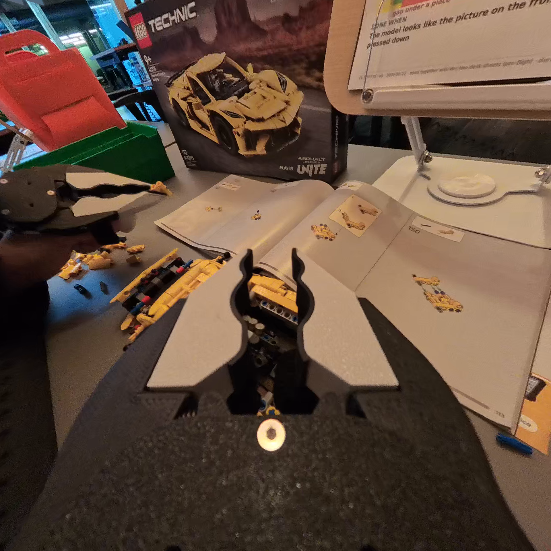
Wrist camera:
**Question:** The spot at 99,138 — depth? Answer in a sentence.
**Answer:** Seen from the camera, the spot at 99,138 lies at a depth of 58.9 centimetres.

**Question:** Work out how far the spot at 192,498 is from the camera's viewpoint. Answer in a sentence.
**Answer:** The z-distance from the camera to the spot at 192,498 is 4.1 centimetres.

**Question:** Pick the nearer of the spot at 15,534 and the spot at 529,257. Answer in a sentence.
**Answer:** When the spot at 15,534 and the spot at 529,257 are compared by distance to the camera, the closer is the spot at 15,534.

